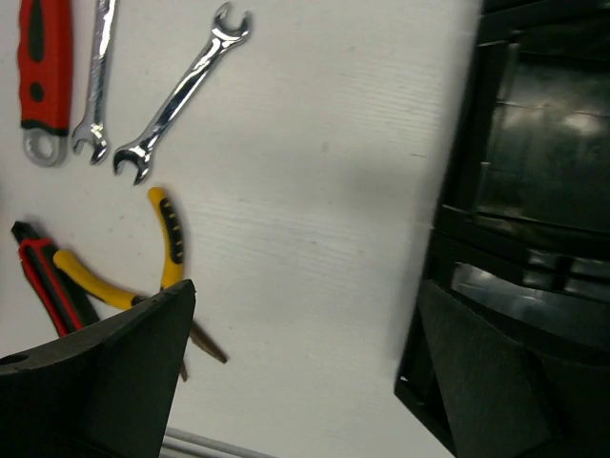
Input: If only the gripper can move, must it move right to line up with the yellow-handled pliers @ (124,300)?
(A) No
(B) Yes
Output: A
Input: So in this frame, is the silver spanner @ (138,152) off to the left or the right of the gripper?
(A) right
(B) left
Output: B
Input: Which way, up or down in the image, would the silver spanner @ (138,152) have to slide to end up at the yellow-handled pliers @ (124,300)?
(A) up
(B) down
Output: B
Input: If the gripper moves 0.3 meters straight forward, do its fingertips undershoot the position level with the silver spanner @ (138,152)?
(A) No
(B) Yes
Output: A
